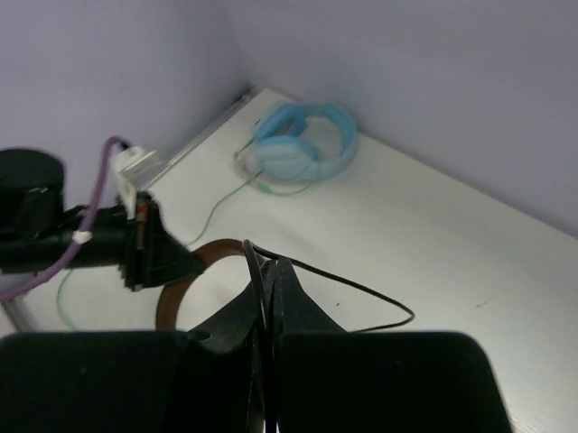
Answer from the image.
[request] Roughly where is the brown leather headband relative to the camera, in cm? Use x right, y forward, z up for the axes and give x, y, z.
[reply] (-8.6, 44.3, -3.7)
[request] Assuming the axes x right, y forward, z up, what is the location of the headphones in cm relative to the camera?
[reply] (-1.9, 64.9, 11.8)
